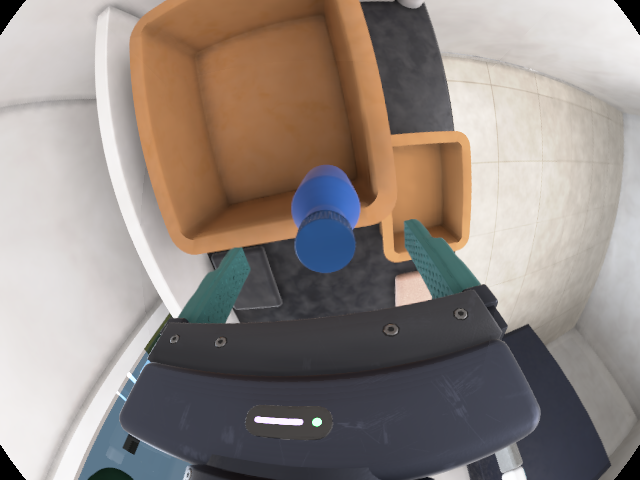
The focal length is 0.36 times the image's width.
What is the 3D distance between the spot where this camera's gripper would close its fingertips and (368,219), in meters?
0.220

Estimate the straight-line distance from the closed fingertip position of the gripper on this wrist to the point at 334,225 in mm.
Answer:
16

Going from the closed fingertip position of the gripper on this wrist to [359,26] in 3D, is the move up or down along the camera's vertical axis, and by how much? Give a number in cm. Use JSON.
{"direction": "up", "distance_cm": 31.8}

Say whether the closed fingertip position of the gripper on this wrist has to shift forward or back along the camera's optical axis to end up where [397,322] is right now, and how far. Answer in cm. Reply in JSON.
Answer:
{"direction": "back", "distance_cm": 9.5}

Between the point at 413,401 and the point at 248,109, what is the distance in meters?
0.601

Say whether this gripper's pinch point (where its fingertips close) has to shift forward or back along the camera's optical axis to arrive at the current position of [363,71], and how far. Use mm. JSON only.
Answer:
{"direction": "forward", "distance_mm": 109}

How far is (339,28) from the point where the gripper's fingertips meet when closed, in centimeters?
37.5

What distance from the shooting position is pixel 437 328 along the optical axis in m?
0.052

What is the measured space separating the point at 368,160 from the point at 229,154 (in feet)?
1.219

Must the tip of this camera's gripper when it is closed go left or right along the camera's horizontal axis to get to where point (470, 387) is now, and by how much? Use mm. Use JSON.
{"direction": "right", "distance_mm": 30}

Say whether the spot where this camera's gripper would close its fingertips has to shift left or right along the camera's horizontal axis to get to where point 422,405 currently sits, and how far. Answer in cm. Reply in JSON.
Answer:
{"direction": "right", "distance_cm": 1.9}

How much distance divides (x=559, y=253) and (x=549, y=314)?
1.190 meters

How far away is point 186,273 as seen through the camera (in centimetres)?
54.5

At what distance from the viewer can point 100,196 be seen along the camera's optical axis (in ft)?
2.092

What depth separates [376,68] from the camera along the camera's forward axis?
258 millimetres

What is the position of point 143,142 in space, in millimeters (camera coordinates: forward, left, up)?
(303, 321, 177)

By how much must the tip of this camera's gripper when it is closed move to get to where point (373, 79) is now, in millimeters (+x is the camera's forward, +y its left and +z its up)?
(113, -75, 234)

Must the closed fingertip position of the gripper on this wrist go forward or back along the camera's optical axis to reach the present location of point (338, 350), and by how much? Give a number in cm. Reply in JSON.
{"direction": "back", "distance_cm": 9.9}

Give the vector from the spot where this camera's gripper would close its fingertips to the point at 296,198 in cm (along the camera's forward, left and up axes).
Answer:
(6.7, 2.5, 4.5)

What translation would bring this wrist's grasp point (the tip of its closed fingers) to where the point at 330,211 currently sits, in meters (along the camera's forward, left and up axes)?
(0.011, -0.006, 0.025)
